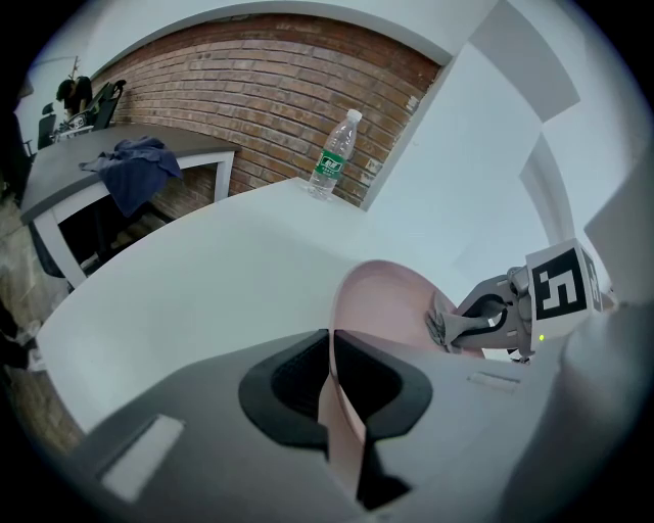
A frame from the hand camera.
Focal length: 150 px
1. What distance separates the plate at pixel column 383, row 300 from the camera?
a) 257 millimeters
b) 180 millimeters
b
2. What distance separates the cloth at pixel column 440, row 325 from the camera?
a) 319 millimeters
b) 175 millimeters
b
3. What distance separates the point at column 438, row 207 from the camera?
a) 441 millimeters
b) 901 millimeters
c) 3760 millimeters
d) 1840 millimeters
a
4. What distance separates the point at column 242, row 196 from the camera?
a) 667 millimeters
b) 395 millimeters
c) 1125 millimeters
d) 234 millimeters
d
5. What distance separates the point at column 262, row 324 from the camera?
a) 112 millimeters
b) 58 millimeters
a
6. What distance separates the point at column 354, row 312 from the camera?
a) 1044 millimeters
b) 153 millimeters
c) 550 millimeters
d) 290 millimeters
b
